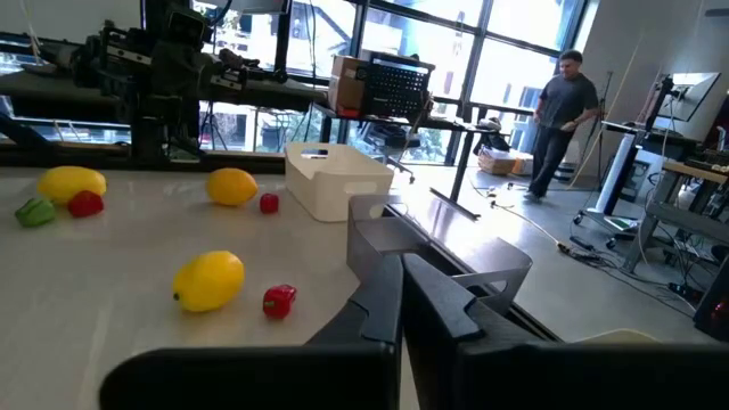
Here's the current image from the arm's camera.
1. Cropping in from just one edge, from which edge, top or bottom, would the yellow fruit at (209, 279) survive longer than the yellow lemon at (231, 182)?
Top.
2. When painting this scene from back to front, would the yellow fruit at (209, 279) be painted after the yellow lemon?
Yes.
